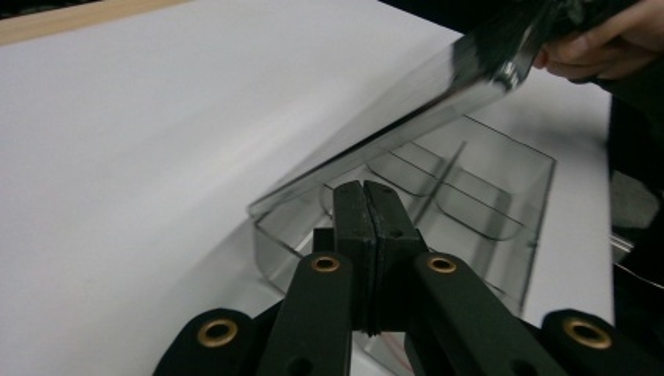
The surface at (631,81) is 2.9 inches above the tabletop.
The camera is 7.1 inches above the tabletop.
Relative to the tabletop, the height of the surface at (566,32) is 4.2 inches.
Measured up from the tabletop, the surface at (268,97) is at 0.0 inches.
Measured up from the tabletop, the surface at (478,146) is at 1.1 inches.
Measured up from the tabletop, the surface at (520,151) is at 1.6 inches.
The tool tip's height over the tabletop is 3.7 inches.
